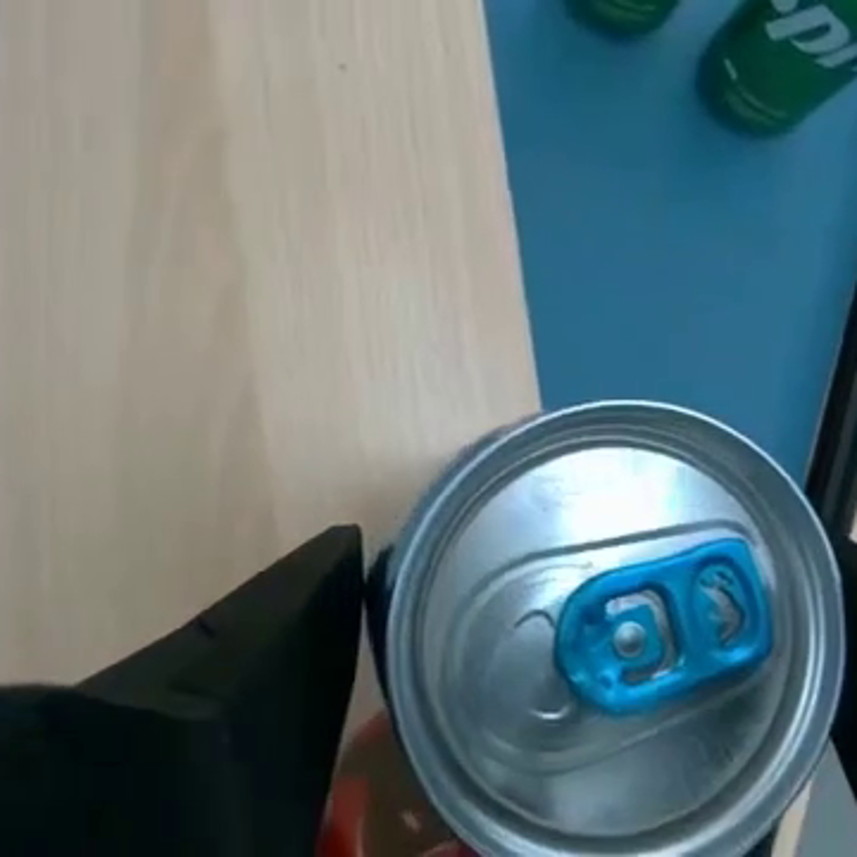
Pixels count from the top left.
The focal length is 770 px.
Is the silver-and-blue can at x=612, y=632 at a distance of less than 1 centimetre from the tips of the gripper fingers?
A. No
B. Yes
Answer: A.
